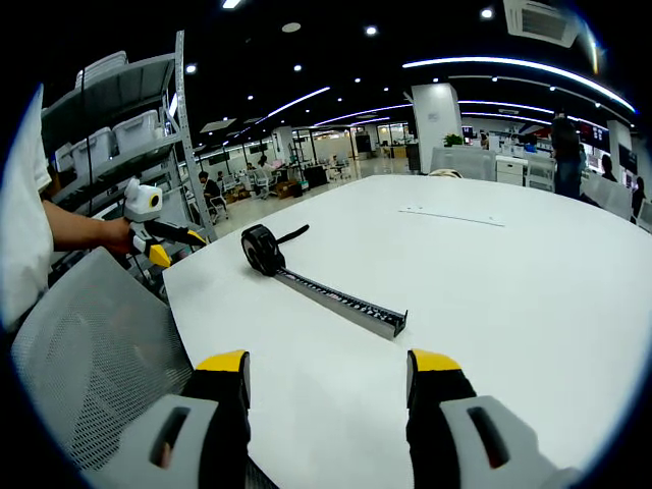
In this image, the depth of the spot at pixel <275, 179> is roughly 5.33 m.
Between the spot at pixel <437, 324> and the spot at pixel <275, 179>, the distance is 5.70 m.
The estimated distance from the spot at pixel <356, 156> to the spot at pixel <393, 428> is 6.02 m.
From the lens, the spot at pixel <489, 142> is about 3.49 m away.
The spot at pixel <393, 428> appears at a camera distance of 0.12 m.
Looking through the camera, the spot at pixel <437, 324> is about 0.21 m away.
